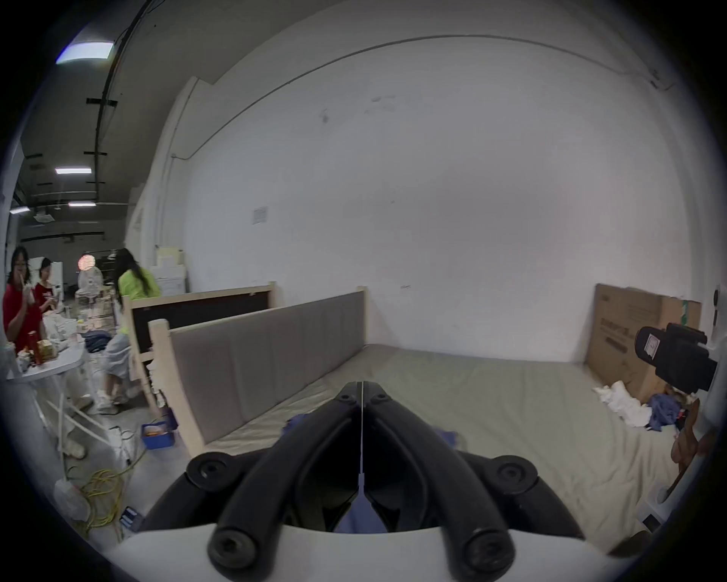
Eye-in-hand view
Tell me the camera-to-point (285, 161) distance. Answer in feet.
5.4
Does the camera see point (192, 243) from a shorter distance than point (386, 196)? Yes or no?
no
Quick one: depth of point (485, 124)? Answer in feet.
3.2
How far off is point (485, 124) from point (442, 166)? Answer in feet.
1.5
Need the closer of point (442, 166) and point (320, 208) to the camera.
point (442, 166)
